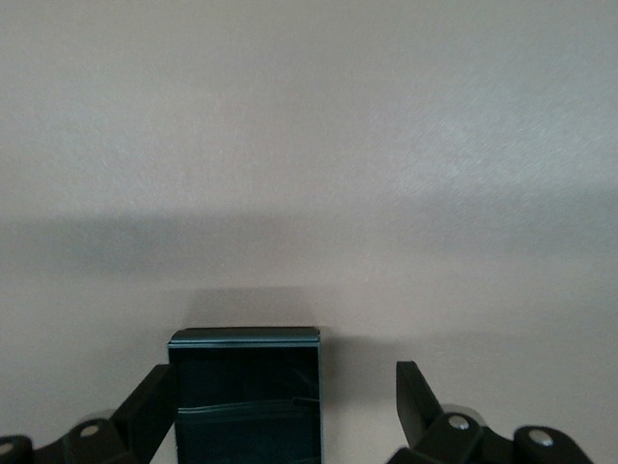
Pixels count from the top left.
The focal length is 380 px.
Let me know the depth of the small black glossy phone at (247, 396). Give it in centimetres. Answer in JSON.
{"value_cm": 17.5}

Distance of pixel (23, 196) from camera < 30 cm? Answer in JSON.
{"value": true}

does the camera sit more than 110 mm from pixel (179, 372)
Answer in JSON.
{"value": true}

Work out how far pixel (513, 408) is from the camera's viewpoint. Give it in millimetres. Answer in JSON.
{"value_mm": 187}

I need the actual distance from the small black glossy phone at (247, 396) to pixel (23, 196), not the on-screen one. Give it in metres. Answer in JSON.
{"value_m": 0.152}

